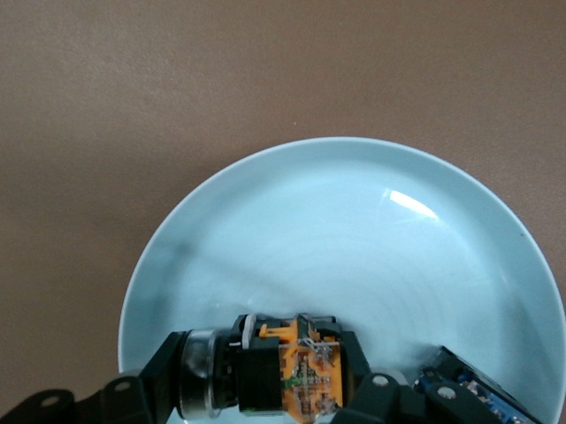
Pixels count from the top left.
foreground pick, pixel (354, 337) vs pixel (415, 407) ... pixel (415, 407)
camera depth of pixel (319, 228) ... 15.4cm
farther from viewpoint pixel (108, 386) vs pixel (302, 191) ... pixel (302, 191)
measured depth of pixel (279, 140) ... 15.4cm
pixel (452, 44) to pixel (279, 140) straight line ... 8.5cm
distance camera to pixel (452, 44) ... 14.7cm
